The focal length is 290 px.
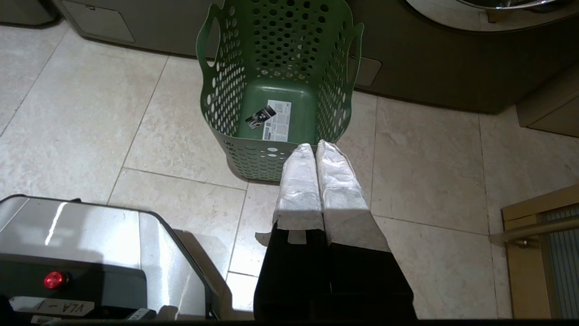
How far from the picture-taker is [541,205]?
2.278ft

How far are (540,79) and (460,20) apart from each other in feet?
1.107

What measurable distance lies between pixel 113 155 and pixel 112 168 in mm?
37

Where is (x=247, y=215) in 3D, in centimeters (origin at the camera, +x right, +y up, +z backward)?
(-11.0, -14.3, -76.4)

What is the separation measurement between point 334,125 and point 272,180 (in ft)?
0.784

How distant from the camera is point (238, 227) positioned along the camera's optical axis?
750mm

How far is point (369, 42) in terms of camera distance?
2.471 feet

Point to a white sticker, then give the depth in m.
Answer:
(277, 120), 0.880 m

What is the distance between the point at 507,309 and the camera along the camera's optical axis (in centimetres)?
74.7

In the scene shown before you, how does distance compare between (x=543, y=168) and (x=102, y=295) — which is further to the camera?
(x=543, y=168)

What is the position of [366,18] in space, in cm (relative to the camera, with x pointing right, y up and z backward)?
(18.3, 33.9, -69.1)

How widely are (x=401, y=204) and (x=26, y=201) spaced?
0.821 metres

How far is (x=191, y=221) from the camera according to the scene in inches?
29.37

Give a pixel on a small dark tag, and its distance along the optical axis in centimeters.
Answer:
(260, 116), 87.7 centimeters

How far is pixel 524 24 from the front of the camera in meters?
0.608

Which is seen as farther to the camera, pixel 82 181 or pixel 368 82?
pixel 368 82

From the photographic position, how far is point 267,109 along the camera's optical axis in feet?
2.915

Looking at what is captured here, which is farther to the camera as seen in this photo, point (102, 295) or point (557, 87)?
point (557, 87)

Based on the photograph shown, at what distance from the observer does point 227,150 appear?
0.568 m

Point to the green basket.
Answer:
[334, 90]
